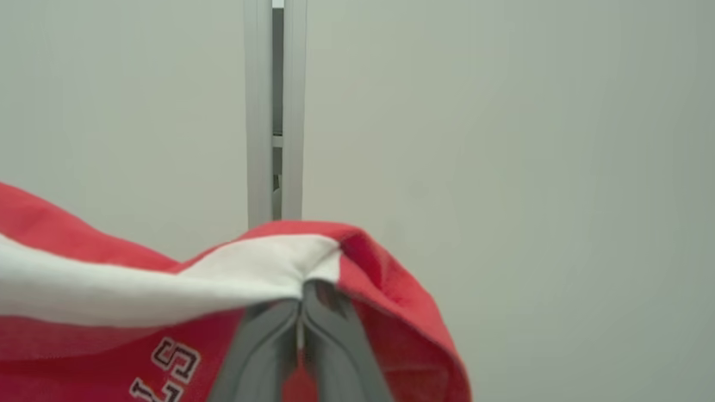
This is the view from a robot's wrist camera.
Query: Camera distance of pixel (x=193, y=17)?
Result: The depth is 572 mm.
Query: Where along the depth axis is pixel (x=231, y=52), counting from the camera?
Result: Depth: 578 mm.
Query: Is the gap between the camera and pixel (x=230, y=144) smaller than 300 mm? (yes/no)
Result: no
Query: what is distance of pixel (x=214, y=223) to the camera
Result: The camera is 621 mm from pixel (x=214, y=223).
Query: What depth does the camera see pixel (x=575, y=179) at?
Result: Close to 586 mm.
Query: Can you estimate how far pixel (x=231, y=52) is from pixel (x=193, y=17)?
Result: 73 mm or so.
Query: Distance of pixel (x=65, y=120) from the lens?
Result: Depth: 606 mm.
